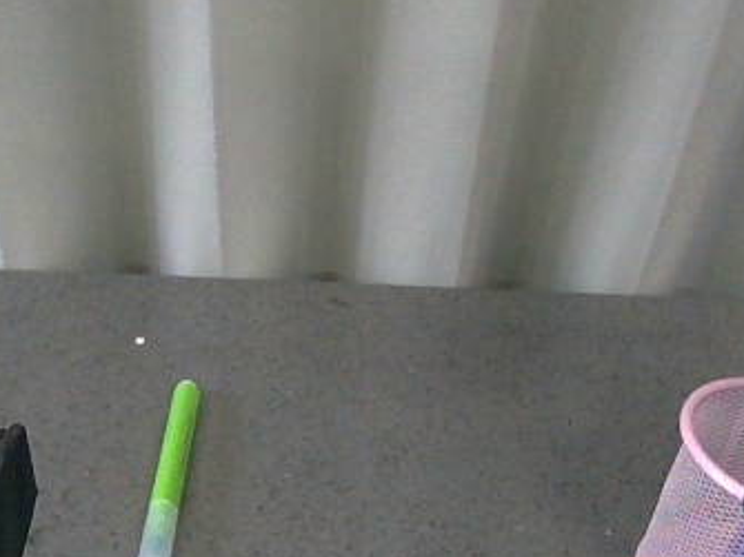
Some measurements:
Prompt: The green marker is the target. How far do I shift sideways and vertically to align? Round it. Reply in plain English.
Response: Shift 8 cm to the left and 26 cm down.

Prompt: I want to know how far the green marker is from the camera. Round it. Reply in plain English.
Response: Maybe 43 cm.

